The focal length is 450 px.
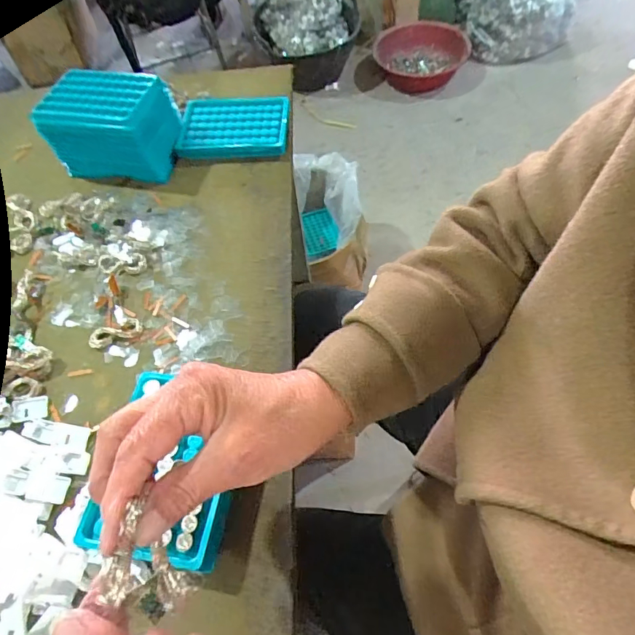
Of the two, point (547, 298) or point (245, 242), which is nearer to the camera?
point (547, 298)

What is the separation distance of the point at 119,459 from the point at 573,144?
296 mm

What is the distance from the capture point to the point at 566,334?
0.22m

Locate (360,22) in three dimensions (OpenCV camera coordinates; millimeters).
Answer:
(171, -1181, 1814)

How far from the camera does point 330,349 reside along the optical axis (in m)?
0.27

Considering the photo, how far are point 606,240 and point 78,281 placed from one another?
0.46 metres

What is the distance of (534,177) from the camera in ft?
0.92

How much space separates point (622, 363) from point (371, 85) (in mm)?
1877

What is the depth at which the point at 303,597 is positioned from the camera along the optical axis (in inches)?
19.42

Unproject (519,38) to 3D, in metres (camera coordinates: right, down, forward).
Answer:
(0.754, -1.041, 1.688)

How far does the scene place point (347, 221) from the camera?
3.455ft

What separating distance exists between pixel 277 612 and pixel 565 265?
0.28m

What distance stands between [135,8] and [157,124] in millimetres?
1404

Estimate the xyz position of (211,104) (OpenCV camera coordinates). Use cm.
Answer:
(-13.5, -27.1, 57.6)

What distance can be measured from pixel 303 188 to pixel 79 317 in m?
0.79

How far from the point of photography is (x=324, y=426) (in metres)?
0.24

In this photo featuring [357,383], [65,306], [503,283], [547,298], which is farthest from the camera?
[65,306]

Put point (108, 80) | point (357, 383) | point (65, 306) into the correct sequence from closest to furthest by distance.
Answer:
point (357, 383), point (65, 306), point (108, 80)

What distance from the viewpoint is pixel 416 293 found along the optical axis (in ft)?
0.91

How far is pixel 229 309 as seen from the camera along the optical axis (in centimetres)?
43.5

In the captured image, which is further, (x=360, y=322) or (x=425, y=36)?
(x=425, y=36)

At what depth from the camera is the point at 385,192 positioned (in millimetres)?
1507

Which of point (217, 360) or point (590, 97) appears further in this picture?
point (590, 97)
